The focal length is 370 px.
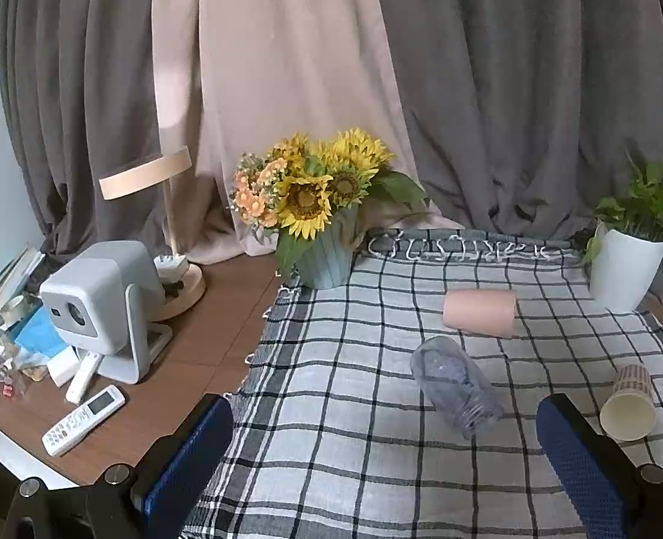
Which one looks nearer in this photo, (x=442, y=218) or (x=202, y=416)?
(x=202, y=416)

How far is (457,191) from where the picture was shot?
703 mm

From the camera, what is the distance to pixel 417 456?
1.172 feet

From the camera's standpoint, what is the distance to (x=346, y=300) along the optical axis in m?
0.64

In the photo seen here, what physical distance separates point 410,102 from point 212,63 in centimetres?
39.8

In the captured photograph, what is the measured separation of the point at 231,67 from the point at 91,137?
37.1cm

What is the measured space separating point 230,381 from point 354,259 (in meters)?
0.36

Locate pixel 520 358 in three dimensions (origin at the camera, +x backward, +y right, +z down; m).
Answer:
(-0.460, 0.265, 0.125)

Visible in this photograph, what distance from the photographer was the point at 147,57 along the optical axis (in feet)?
2.11

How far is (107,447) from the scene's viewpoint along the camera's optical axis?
1.306 feet

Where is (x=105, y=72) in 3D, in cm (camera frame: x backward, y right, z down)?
(-62.1, -52.0, -43.8)

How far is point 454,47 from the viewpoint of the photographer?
1.669ft

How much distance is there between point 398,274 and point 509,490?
0.46 metres

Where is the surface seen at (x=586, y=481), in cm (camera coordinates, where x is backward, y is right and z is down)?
(-6.1, 5.9, 5.1)

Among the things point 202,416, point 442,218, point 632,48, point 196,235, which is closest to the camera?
point 202,416

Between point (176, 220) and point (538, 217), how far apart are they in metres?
0.78

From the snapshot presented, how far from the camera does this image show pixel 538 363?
446 millimetres

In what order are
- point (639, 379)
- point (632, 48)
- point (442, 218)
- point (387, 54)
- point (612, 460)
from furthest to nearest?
point (442, 218) → point (387, 54) → point (632, 48) → point (639, 379) → point (612, 460)

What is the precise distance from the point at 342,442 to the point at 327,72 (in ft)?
1.98

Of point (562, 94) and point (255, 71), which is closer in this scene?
point (562, 94)

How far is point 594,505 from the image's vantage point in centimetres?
5.5

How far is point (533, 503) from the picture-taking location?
0.27 m

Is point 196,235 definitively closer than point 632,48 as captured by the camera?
No
